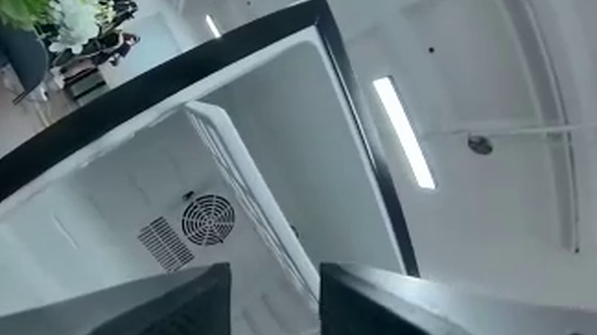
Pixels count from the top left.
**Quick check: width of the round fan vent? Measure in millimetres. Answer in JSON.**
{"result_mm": 75}

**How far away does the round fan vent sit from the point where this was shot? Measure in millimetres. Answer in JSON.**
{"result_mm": 400}

